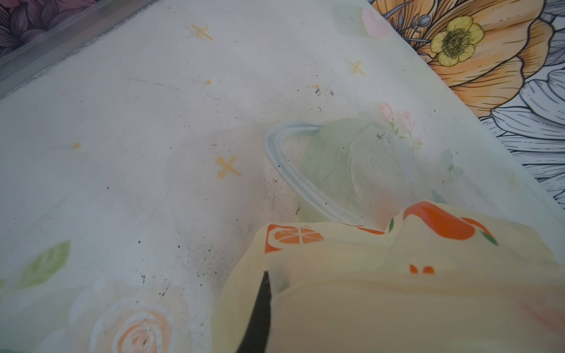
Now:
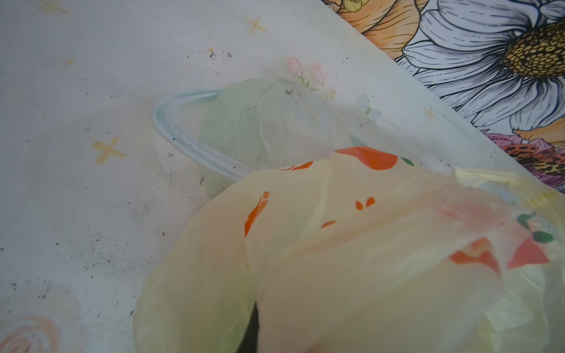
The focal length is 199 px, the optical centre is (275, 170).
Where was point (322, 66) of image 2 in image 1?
[411, 115]
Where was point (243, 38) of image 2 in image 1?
[344, 78]
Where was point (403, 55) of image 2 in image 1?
[490, 115]
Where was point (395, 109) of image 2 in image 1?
[476, 170]
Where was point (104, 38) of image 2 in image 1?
[236, 64]
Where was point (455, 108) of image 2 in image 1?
[537, 179]
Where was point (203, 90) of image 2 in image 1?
[307, 123]
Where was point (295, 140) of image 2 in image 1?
[380, 186]
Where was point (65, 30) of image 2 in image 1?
[208, 53]
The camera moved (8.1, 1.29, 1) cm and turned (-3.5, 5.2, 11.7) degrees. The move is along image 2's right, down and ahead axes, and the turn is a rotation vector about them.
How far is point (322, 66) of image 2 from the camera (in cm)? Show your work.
In image 1: (411, 115)
Lens distortion: small, but non-square pixels can throw off triangulation
Depth by eye ≈ 28.6 cm
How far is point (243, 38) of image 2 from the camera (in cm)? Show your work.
In image 1: (344, 78)
Lens distortion: small, but non-square pixels can throw off triangulation
Depth by eye ≈ 24.8 cm
